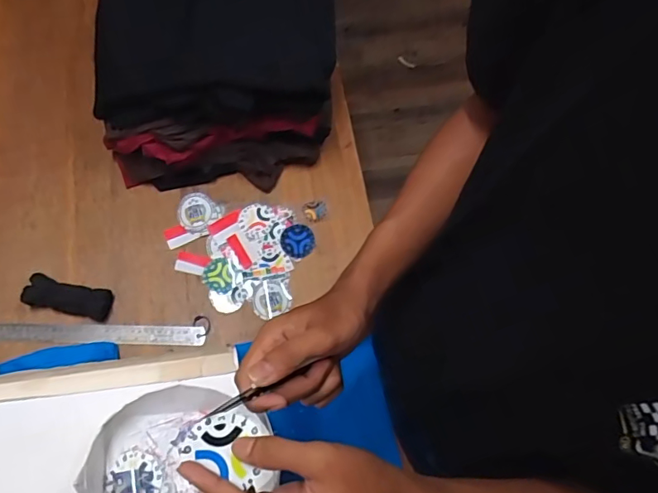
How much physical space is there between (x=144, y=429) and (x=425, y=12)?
1938 millimetres

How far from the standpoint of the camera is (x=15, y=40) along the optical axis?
893 mm

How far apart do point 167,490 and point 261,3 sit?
2.603ft

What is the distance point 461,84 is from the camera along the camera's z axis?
1.860 meters

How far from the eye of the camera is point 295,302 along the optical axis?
766 mm

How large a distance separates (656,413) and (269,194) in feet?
2.107

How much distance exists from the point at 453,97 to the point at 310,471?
68.61 inches

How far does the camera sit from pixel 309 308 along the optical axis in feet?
1.330

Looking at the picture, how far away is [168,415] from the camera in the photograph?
53.5cm

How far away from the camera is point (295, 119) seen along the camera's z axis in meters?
0.763

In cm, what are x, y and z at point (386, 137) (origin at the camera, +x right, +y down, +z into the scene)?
(19.2, -37.2, 178.2)

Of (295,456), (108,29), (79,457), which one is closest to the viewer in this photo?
(295,456)

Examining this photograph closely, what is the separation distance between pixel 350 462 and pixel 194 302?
49.3 centimetres

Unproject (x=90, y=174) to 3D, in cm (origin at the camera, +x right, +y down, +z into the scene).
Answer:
(-39.7, -11.9, 81.9)

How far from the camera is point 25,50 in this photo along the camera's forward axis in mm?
896

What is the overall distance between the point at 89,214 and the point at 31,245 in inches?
4.33

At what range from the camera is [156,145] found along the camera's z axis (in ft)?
2.473

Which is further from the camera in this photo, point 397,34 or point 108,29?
point 397,34

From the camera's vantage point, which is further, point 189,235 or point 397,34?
point 397,34

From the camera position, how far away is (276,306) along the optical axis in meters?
0.759

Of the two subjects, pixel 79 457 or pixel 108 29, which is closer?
pixel 79 457

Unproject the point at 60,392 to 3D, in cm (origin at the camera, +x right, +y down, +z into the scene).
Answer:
(-30.6, 16.5, 53.8)

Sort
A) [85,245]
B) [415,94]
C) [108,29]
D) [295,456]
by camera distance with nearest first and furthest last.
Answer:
[295,456]
[85,245]
[108,29]
[415,94]
